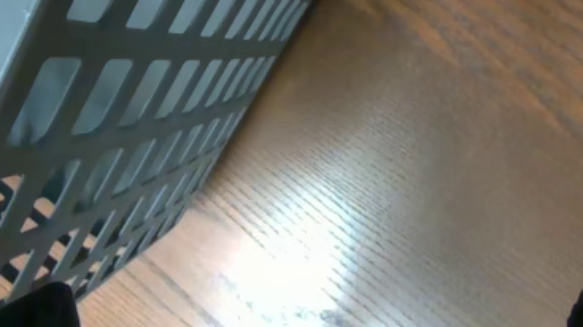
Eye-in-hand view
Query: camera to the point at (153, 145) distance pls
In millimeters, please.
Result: 213 millimeters
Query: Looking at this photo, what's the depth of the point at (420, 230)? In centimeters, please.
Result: 34.1 centimeters
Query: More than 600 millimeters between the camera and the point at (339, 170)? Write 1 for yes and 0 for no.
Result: 0
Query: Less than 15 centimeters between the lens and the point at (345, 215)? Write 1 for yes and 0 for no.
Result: 0
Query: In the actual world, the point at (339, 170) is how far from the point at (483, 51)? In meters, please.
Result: 0.121 meters
